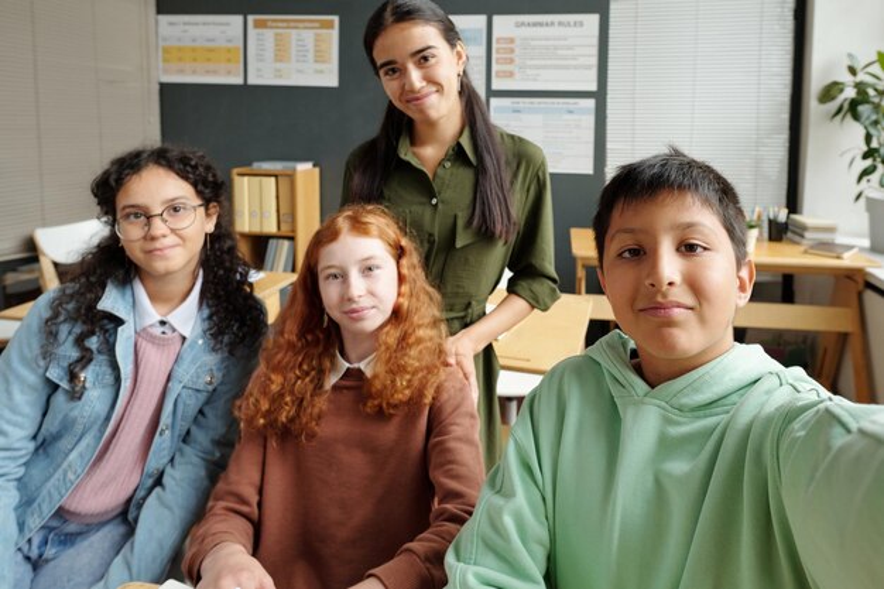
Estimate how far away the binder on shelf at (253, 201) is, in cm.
460.2
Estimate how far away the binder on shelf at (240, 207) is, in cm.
459.8
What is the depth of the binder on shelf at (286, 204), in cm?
460.5
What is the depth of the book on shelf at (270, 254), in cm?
472.3
